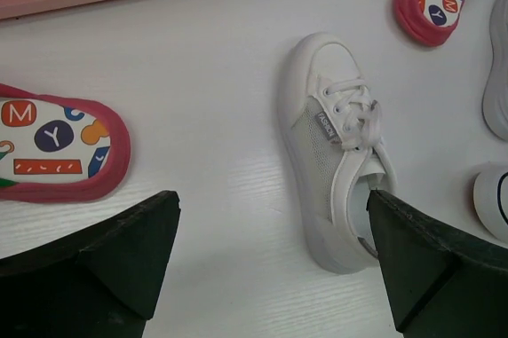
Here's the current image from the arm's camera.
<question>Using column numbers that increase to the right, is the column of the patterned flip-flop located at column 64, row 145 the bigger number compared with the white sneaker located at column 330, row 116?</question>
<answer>no</answer>
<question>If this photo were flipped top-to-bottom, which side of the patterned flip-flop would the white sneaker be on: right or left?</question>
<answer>right</answer>
